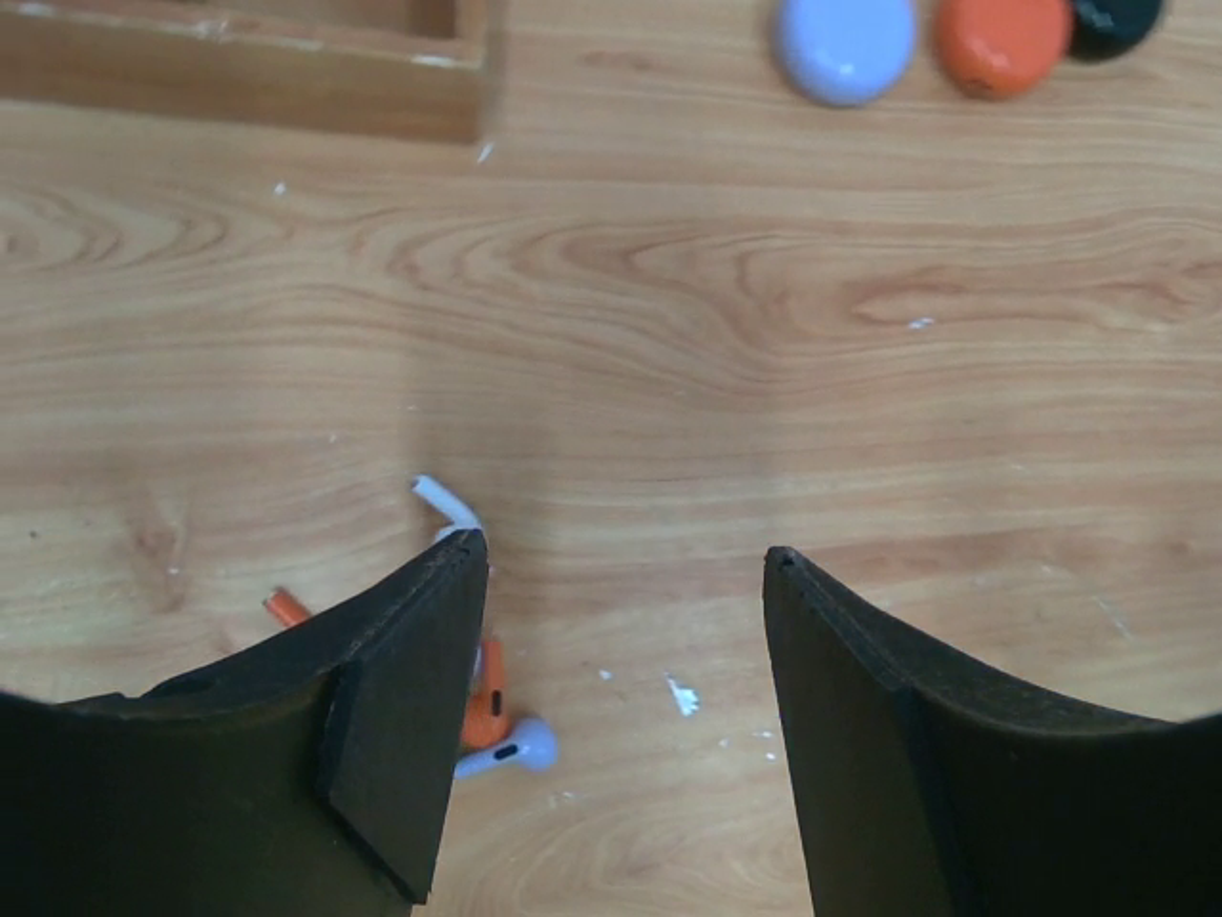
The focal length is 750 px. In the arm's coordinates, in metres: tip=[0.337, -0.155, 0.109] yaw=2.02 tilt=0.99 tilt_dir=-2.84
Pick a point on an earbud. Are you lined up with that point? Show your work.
Earbud: pixel (531, 746)
Where the gripper would land, going straight down: (559, 549)
Offset right in the image ≈ -0.008 m
Offset up in the image ≈ -0.060 m
Image right, in the arm's axes = (cos(yaw), sin(yaw)) = (cos(2.02), sin(2.02)) = (-0.434, 0.901)
Image up, in the arm's axes = (-sin(yaw), cos(yaw)) = (-0.901, -0.434)
Move = offset right * image right + offset up * image up = -0.008 * (-0.434, 0.901) + (-0.060) * (-0.901, -0.434) = (0.058, 0.019) m
Goal = tip + move = (0.337, -0.155) + (0.058, 0.019) = (0.395, -0.136) m
Distance to move = sqrt(0.058^2 + 0.019^2) = 0.061 m
Lined up (within 0.02 m)? 0.061 >= 0.02, so no
